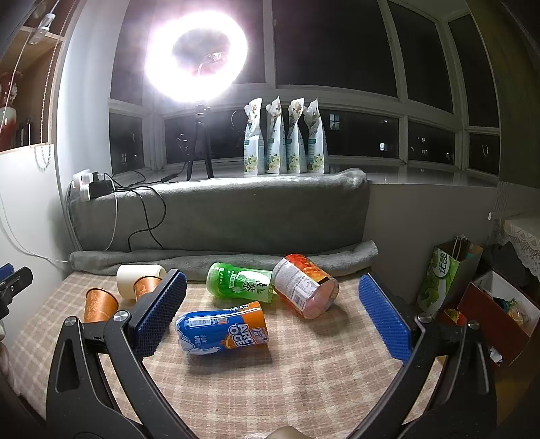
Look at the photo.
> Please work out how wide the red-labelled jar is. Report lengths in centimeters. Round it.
8 centimetres
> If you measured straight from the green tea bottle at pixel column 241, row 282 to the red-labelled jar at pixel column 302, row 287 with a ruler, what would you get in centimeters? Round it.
11 centimetres
